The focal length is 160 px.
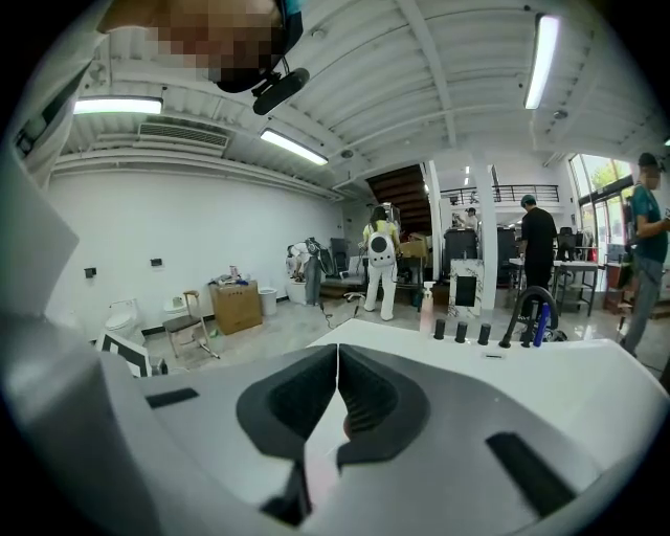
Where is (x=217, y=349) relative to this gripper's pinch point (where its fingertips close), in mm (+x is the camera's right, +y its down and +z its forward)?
(-1434, 902, 1365)

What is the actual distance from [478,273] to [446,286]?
77.5cm

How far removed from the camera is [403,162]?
256.9 centimetres

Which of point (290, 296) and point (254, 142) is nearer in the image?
point (254, 142)

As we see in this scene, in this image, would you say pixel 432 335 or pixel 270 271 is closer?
pixel 432 335

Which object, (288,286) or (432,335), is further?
(288,286)

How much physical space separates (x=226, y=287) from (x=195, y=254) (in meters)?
0.965

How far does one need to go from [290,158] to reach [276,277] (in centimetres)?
244.5

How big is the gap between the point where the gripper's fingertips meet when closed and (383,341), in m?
0.669

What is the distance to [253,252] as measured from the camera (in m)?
2.819

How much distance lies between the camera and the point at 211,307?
2.245 meters

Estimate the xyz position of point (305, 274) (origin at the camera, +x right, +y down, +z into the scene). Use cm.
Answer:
(-62.4, 11.7, 285.6)

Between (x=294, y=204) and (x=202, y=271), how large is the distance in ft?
7.870

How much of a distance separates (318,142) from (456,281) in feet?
10.134

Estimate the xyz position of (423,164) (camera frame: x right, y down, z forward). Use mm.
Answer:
(1804, -2222, 2790)

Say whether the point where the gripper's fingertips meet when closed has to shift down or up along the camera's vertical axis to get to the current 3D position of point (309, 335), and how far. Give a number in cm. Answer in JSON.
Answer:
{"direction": "down", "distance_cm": 79.3}

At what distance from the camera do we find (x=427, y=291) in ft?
2.027

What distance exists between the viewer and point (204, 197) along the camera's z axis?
81.35 inches

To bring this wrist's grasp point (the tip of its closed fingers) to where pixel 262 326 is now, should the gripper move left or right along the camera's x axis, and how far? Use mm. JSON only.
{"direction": "left", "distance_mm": 1136}

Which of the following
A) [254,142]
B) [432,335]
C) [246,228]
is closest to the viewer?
[432,335]

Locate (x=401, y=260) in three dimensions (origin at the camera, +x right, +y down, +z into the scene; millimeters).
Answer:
(1038, -138, 2526)

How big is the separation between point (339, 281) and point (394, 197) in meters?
2.522

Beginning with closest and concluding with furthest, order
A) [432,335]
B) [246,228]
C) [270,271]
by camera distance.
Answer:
[432,335] → [246,228] → [270,271]

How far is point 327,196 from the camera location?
13.228ft

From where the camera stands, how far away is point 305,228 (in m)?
3.756

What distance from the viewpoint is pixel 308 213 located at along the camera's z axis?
3.827 metres

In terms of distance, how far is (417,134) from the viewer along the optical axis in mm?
2004
